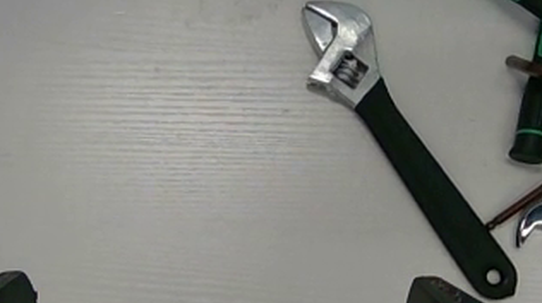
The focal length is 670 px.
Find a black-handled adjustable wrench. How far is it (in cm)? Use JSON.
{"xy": [340, 29], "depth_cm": 36.7}
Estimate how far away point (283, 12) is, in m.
0.38
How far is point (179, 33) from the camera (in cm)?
37.9
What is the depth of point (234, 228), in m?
0.36
